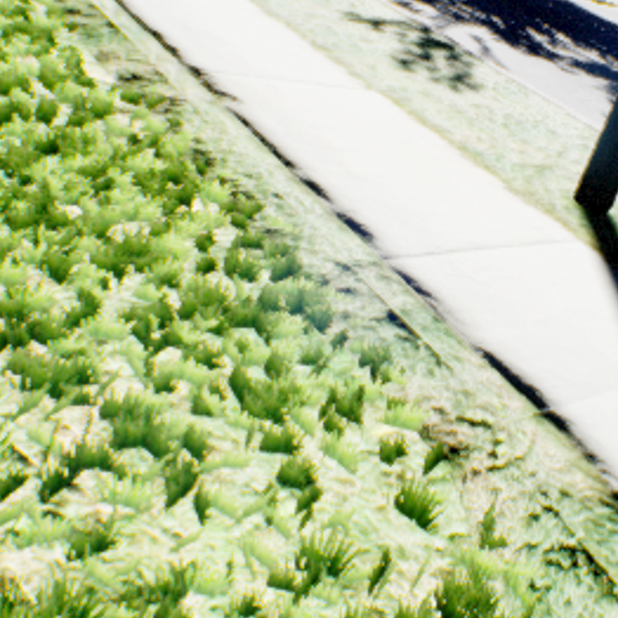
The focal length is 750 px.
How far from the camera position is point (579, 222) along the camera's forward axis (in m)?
3.53

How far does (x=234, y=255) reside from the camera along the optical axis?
2.54 meters

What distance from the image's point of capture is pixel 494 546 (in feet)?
5.98

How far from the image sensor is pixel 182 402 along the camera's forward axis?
2044 mm

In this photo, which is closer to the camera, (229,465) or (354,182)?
(229,465)

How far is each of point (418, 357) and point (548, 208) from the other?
167 centimetres

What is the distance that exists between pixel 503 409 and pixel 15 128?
2036 millimetres

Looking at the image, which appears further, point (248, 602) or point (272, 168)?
point (272, 168)

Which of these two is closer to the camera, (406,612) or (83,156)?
(406,612)

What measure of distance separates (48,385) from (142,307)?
340 millimetres

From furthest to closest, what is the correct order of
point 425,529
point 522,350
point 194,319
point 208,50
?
1. point 208,50
2. point 522,350
3. point 194,319
4. point 425,529

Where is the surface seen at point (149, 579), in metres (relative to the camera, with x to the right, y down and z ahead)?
(-0.27, 0.49, 1.63)

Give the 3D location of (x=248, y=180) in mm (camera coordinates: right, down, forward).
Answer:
(-214, -514, 3028)

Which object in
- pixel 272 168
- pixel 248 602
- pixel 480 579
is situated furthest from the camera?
pixel 272 168

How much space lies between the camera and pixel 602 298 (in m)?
2.90

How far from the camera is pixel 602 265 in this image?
318 cm

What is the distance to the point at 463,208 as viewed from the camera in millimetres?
3307

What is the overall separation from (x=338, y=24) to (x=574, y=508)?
15.7 ft

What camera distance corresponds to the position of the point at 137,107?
11.7 feet

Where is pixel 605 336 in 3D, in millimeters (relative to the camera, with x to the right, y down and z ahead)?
(1081, 104, 2641)

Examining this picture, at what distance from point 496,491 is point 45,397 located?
1.09 m

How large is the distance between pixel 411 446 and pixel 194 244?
950mm

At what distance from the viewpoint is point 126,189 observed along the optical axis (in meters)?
2.77
